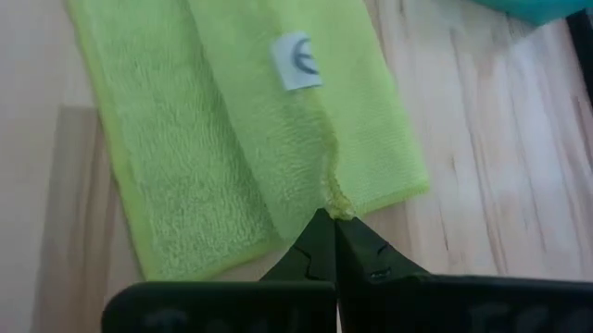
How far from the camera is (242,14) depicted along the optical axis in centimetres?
13.1

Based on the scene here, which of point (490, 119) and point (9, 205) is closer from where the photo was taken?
point (9, 205)

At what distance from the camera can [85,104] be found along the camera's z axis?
11.2cm

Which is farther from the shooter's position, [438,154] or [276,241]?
[438,154]

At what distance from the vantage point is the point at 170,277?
0.365ft

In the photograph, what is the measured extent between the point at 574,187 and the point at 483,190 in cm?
14.6

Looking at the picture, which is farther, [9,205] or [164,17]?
[164,17]

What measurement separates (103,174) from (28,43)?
0.054 m

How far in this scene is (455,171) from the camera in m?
0.204

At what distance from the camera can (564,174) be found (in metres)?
0.278

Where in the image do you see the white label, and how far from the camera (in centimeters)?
(298, 61), 12.5 centimeters

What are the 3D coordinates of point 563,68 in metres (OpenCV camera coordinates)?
(0.299, -0.111, 0.335)

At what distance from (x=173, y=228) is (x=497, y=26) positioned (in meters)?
0.330

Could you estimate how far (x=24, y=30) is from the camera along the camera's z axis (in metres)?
0.108

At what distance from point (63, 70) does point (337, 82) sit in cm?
12.1

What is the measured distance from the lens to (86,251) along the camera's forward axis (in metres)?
0.102

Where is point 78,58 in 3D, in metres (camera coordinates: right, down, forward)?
(-0.084, -0.042, 0.114)

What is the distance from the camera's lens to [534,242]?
0.753 feet
